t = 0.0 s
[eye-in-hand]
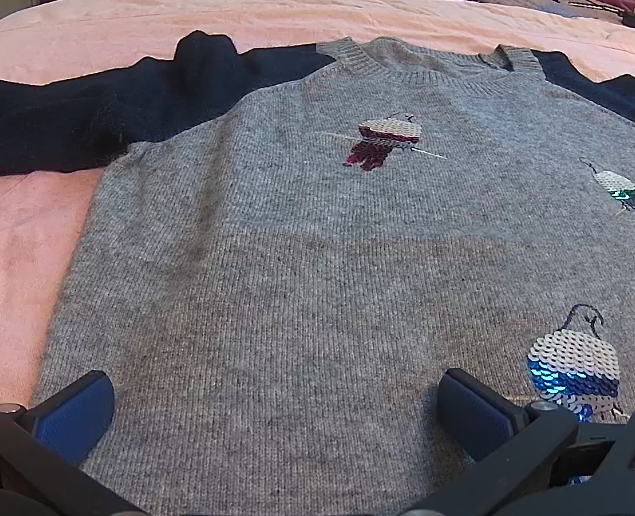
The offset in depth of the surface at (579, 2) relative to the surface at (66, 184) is 31 inches.
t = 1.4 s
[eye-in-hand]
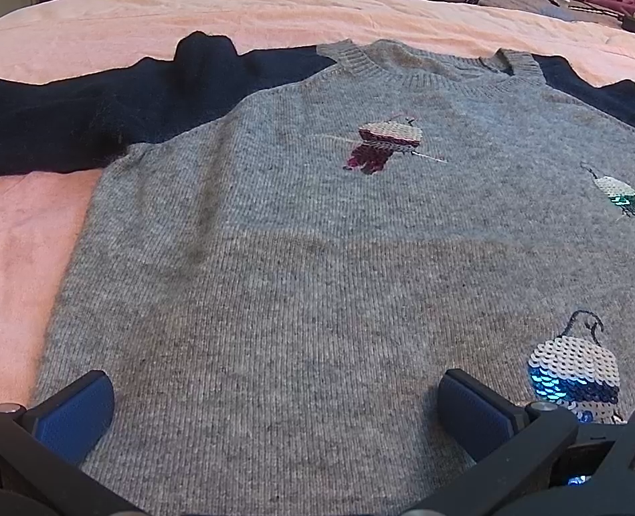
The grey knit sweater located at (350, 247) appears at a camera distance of 8 inches.
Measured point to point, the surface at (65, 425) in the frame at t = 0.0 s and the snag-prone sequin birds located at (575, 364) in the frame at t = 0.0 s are 6 inches apart.
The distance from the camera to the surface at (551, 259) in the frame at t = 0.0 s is 7 inches.
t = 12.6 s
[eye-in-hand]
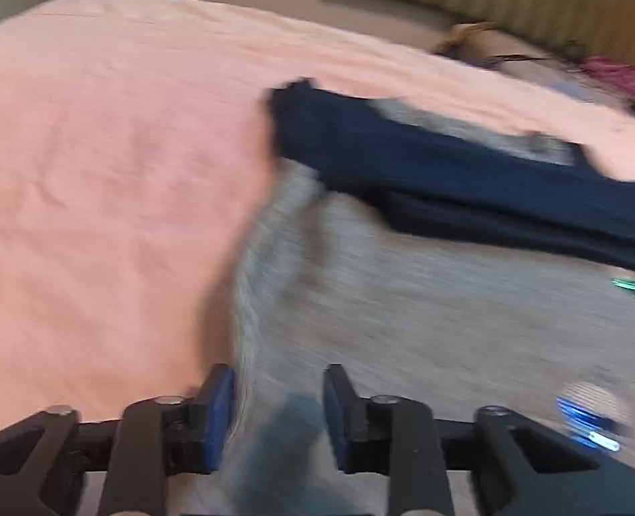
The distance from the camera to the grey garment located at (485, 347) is 9 inches.
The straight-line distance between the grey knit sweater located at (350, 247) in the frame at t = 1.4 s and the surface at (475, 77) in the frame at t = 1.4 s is 9 inches.
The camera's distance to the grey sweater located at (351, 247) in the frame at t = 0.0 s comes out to 7 inches.
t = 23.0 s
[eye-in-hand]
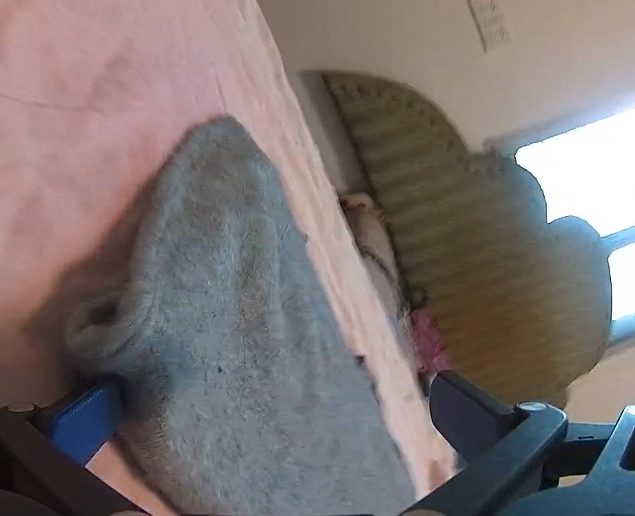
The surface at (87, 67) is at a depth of 7 inches.
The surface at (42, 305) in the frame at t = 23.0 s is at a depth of 5 inches.
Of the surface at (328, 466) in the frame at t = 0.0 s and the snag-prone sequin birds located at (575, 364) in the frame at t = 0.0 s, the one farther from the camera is the snag-prone sequin birds located at (575, 364) in the frame at t = 0.0 s.
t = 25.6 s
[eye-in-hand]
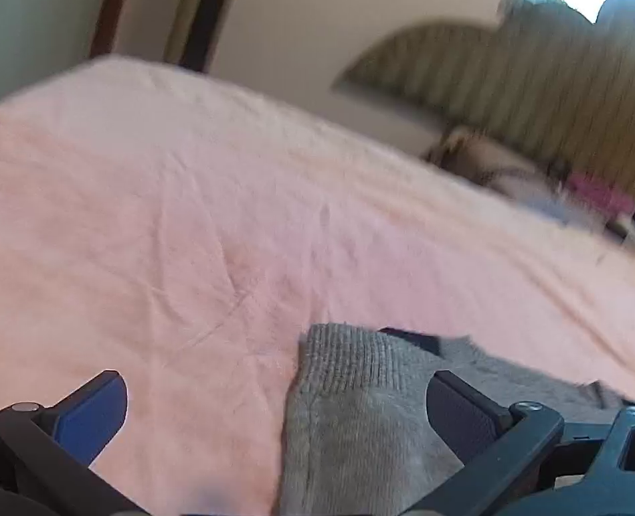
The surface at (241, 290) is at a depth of 13 inches.
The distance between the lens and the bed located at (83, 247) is 12 inches.
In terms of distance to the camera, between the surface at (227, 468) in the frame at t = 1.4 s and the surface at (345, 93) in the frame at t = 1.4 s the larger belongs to the surface at (345, 93) in the frame at t = 1.4 s.
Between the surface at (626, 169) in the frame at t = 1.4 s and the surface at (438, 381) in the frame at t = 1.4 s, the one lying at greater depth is the surface at (626, 169) in the frame at t = 1.4 s.
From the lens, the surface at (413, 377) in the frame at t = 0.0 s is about 6 inches away.
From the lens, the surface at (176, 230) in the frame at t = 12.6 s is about 10 inches away.
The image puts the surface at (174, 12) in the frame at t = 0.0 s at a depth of 19 inches.
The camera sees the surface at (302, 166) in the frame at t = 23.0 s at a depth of 21 inches.
